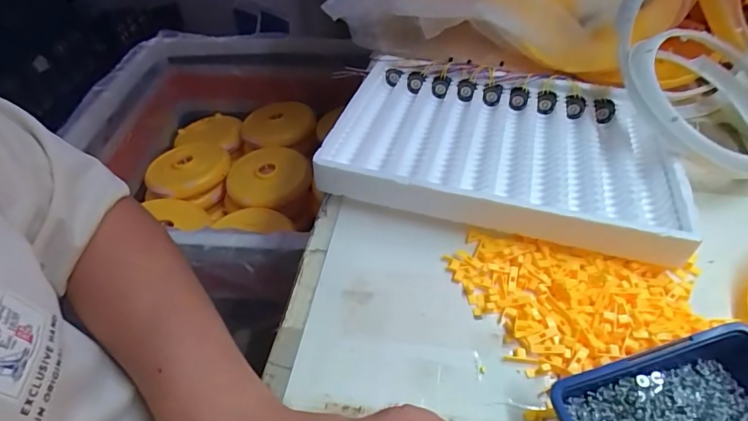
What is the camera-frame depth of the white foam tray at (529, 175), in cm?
45.8
